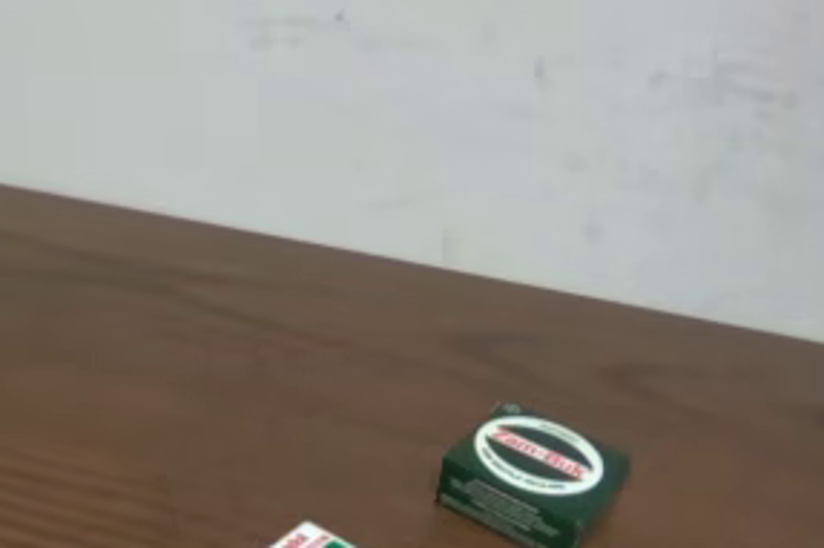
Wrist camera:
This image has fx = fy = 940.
Question: The dark green box less wide than 50 millimeters?
Answer: No

